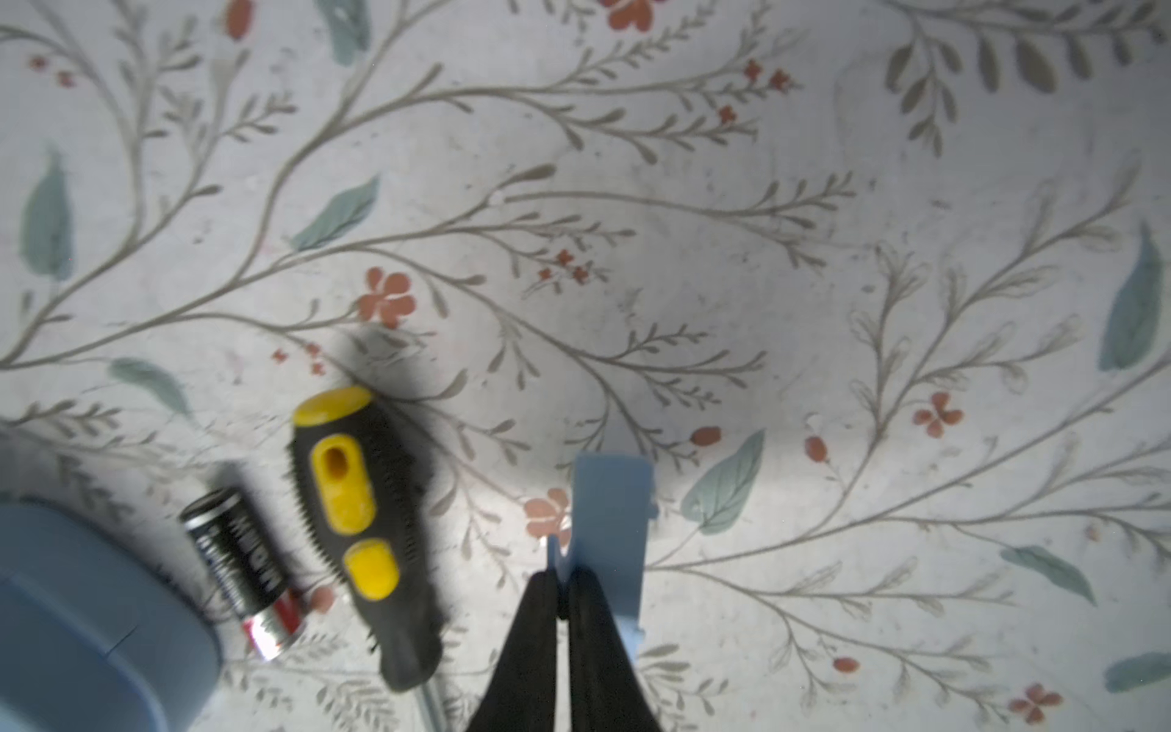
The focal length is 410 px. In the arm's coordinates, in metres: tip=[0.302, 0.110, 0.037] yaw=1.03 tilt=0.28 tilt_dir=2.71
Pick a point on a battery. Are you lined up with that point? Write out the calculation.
Battery: at (243, 565)
Going straight down, the gripper lands at: (573, 519)
Error right in the picture ≈ -0.095 m
Error up in the picture ≈ -0.009 m
Picture right, in the arm's axes = (cos(yaw), sin(yaw)) = (cos(1.03), sin(1.03)) = (0.515, 0.857)
Picture up, in the arm's axes = (-sin(yaw), cos(yaw)) = (-0.857, 0.515)
Move = error right * picture right + error up * picture up = -0.095 * (0.515, 0.857) + (-0.009) * (-0.857, 0.515) = (-0.041, -0.086) m
Goal = tip + move = (0.302, 0.110) + (-0.041, -0.086) = (0.261, 0.024) m
Distance to move = sqrt((-0.041)^2 + (-0.086)^2) = 0.095 m
Lined up (within 0.02 m)? 0.095 >= 0.02, so no
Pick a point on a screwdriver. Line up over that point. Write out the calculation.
Screwdriver: at (361, 520)
Going straight down, the gripper lands at: (573, 519)
Error right in the picture ≈ -0.050 m
Error up in the picture ≈ 0.013 m
Picture right, in the arm's axes = (cos(yaw), sin(yaw)) = (cos(1.03), sin(1.03)) = (0.515, 0.857)
Picture up, in the arm's axes = (-sin(yaw), cos(yaw)) = (-0.857, 0.515)
Move = error right * picture right + error up * picture up = -0.050 * (0.515, 0.857) + 0.013 * (-0.857, 0.515) = (-0.037, -0.036) m
Goal = tip + move = (0.302, 0.110) + (-0.037, -0.036) = (0.265, 0.074) m
Distance to move = sqrt((-0.037)^2 + (-0.036)^2) = 0.052 m
Lined up before the move (within 0.02 m)? 0.052 >= 0.02, so no
